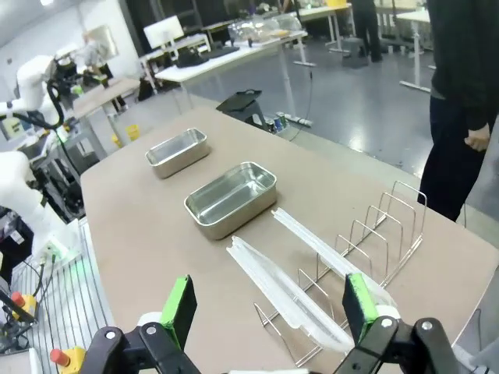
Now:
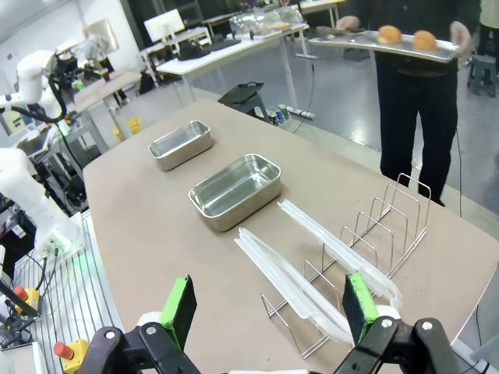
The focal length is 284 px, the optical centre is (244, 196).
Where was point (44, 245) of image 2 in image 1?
[42, 251]
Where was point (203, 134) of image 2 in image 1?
[200, 142]
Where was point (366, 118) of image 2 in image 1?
[365, 126]
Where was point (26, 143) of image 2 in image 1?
[25, 149]
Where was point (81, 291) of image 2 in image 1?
[78, 297]
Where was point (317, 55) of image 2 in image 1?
[316, 63]
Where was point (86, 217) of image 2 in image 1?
[83, 224]
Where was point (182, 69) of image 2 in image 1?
[181, 76]
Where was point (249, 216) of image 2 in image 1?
[243, 225]
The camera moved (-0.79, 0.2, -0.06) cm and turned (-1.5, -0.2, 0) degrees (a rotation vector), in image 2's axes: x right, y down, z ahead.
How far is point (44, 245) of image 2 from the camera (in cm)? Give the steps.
In image 1: (42, 251)
Lens distortion: too large to triangulate
Estimated depth ≈ 81.2 cm
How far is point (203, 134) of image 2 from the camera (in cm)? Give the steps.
In image 1: (200, 142)
Lens distortion: small
With the camera's turn undone = (200, 142) rotated by (1.5, 0.2, 0) degrees = (201, 134)
Disparity in x = 201 − 203 = -2 px, too small to triangulate
Estimated depth ≈ 80.9 cm
